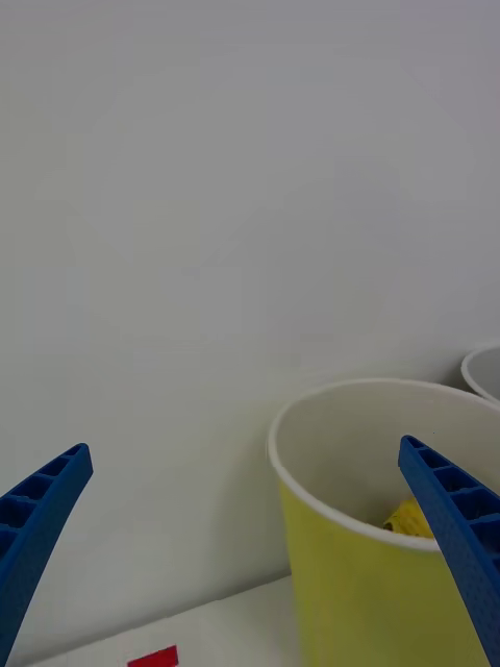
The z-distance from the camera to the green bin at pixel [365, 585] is 25.7 cm.
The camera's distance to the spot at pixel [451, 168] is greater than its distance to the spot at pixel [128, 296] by 6.2 cm.
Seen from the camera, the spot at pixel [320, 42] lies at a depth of 31.5 cm.
